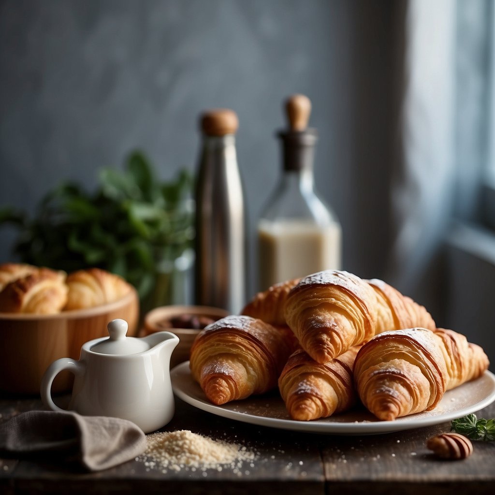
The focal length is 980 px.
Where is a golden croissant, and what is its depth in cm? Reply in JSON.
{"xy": [347, 312], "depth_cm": 83.8}
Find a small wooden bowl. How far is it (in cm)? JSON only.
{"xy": [183, 333], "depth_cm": 98.5}
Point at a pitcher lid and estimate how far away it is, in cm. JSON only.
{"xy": [120, 341], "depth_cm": 85.8}
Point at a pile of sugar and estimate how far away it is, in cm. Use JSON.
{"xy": [192, 451], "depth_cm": 79.9}
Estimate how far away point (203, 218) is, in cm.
120.8
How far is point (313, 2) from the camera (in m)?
1.647
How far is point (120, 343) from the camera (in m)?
0.856
